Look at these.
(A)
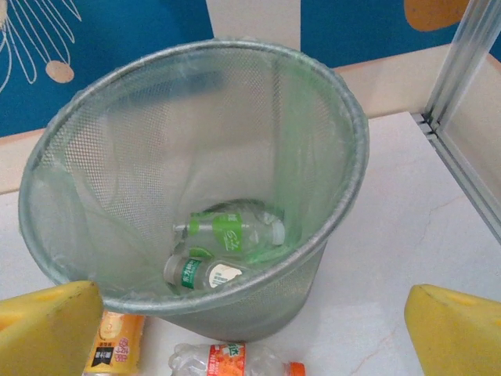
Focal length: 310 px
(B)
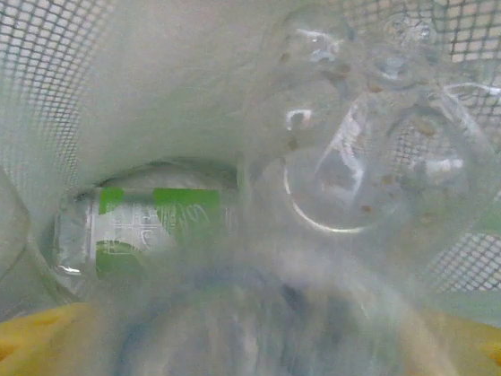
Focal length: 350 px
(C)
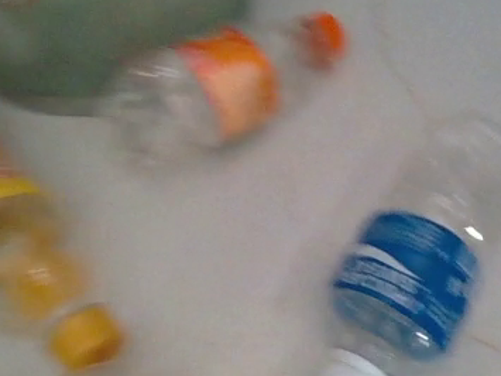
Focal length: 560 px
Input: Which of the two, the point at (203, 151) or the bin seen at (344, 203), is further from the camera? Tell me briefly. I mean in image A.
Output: The point at (203, 151), I'd say.
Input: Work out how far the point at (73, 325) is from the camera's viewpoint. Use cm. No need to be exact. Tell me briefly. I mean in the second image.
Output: It's about 8 cm away.
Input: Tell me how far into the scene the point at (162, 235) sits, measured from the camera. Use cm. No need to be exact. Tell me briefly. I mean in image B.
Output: The depth is 20 cm.
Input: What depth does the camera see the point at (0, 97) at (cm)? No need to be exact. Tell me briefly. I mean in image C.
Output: It's about 37 cm away.
